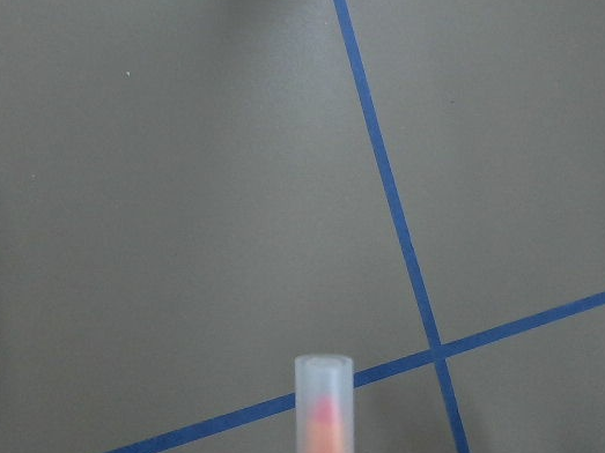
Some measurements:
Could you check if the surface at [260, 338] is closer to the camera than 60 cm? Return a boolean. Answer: true
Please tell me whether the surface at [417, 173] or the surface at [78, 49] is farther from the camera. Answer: the surface at [417, 173]
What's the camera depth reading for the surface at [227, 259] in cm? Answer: 37.1 cm
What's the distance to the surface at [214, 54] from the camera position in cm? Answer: 38.6 cm
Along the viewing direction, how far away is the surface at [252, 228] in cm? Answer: 37.9 cm
